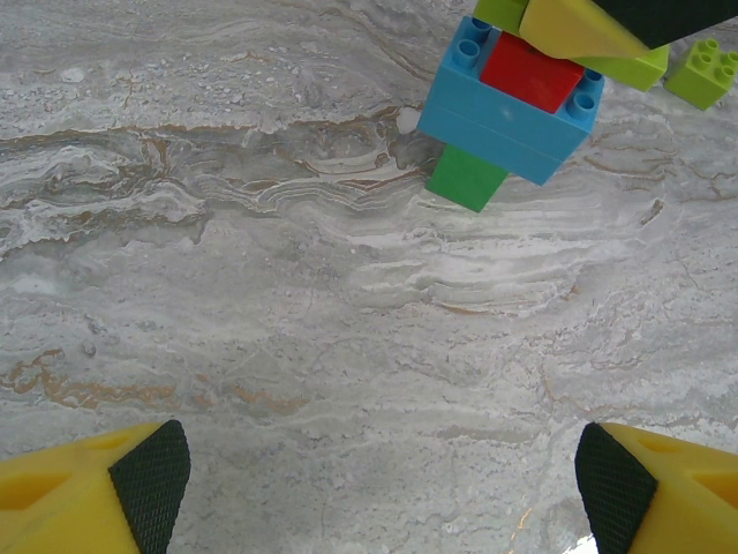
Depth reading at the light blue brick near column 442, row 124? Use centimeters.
19.3 centimetres

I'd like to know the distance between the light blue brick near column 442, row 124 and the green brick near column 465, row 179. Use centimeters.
3.8 centimetres

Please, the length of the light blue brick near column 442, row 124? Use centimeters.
6.0 centimetres

